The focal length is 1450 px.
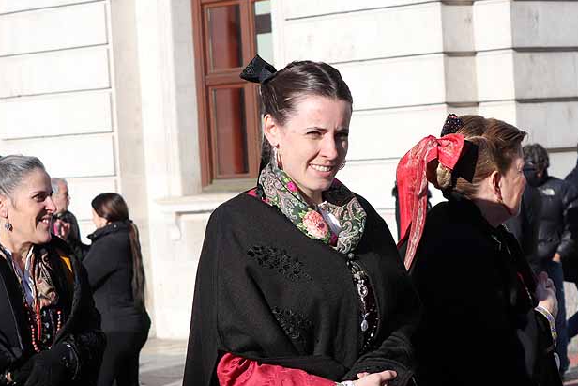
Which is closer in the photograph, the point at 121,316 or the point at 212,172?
the point at 121,316

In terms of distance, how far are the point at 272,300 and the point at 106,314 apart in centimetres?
536

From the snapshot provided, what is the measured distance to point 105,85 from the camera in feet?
50.9

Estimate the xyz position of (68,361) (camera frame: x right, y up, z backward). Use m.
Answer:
(-0.78, -0.60, -5.18)

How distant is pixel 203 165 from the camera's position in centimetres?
1563

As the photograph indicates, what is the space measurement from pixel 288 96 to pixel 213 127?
38.0 feet

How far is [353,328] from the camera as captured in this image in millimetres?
3998

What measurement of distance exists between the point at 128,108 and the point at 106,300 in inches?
264

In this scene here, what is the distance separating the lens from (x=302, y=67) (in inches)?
162

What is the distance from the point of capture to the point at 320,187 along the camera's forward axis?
4.07 metres

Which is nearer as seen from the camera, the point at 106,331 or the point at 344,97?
the point at 344,97

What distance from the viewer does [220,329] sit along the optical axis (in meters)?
3.99

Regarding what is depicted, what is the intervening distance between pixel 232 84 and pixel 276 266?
38.0 feet

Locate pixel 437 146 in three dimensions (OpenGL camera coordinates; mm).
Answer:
(480, 148, -4678)

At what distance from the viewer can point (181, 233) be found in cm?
1528

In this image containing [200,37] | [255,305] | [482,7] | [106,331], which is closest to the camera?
[255,305]

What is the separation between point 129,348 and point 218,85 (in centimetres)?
661

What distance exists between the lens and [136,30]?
1570 centimetres

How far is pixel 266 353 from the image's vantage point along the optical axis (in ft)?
12.9

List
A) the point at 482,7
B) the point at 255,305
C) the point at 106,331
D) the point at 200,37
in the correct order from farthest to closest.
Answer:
the point at 200,37, the point at 482,7, the point at 106,331, the point at 255,305

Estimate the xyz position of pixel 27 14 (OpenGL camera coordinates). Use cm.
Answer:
(-287, 196, -1605)

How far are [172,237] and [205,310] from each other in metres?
11.3

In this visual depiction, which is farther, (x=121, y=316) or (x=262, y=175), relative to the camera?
(x=121, y=316)
